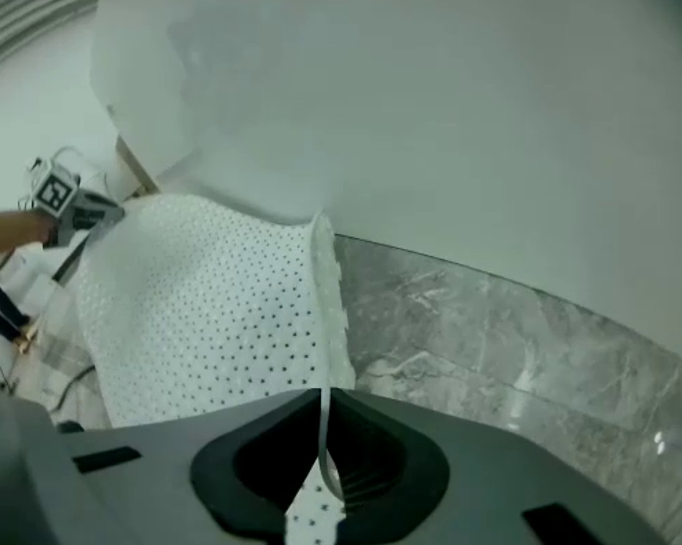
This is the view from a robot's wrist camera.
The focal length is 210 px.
**Question:** How far is the surface at x=365, y=196 away from the surface at x=221, y=186?
A: 0.547 metres B: 0.299 metres C: 0.163 metres
**Answer:** B

**Question:** How far is the surface at x=254, y=202 away from the surface at x=491, y=303?
A: 0.258 metres B: 0.369 metres
**Answer:** B

**Question:** How far is the surface at x=499, y=401 away from the surface at x=265, y=169?
A: 0.786 metres B: 0.369 metres
**Answer:** B

**Question:** What's the range from the camera to the surface at x=294, y=108?
A: 0.181 metres B: 0.107 metres
**Answer:** A

**Question:** Camera-to-surface at x=491, y=303 range?
A: 0.185 metres B: 0.086 metres C: 0.126 metres D: 0.058 metres
**Answer:** A

